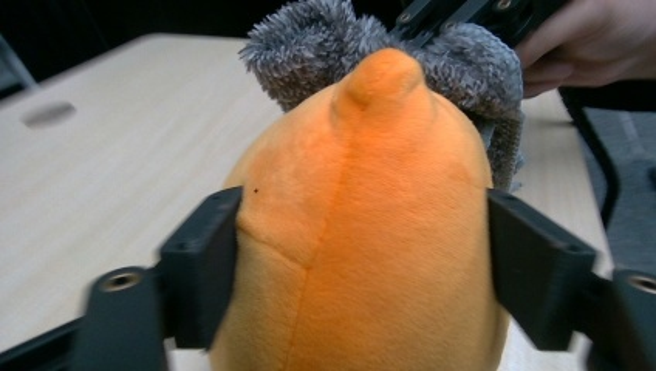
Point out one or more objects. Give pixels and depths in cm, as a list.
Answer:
- cloth (433, 53): 13.4 cm
- plush toy (364, 232): 7.5 cm

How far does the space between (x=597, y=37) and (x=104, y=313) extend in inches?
9.43

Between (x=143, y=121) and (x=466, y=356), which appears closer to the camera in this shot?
(x=466, y=356)

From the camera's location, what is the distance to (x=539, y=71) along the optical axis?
193 millimetres

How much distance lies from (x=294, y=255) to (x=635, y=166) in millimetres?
1576

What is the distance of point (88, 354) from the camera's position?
47mm

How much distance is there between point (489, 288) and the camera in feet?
0.270

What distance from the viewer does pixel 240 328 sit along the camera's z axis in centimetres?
7.9

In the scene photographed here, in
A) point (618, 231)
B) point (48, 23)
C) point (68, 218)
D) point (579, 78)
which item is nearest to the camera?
point (579, 78)

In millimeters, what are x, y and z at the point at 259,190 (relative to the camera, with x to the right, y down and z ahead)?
(-17, 2, 85)

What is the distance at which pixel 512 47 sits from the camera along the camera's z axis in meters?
0.149

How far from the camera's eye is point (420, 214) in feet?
0.251

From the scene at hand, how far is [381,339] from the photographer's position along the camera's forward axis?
0.071 meters

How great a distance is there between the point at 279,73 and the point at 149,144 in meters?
0.227

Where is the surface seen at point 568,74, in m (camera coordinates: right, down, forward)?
(0.144, -0.065, 0.198)

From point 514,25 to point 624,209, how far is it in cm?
126.0

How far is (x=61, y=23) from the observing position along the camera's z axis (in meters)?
1.440

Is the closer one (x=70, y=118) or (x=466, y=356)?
(x=466, y=356)
